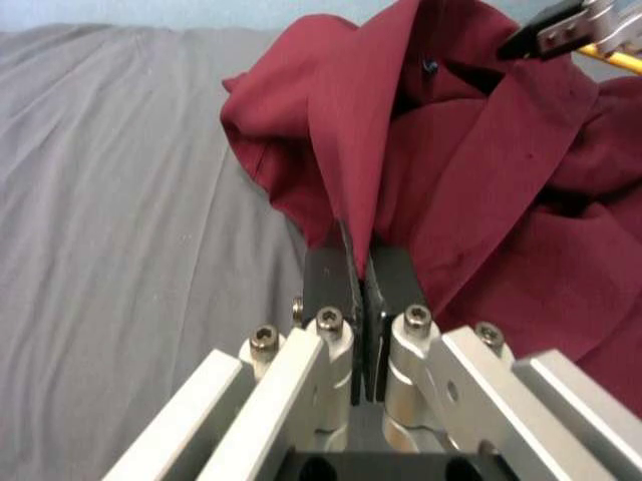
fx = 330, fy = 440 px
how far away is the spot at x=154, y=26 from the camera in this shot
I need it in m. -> ~0.624 m
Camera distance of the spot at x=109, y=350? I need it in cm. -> ~22.9 cm
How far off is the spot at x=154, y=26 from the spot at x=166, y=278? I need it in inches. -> ~21.0 in
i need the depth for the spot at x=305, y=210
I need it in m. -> ~0.268 m
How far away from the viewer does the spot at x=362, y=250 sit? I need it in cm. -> ~11.8 cm
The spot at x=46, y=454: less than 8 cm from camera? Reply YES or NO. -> NO
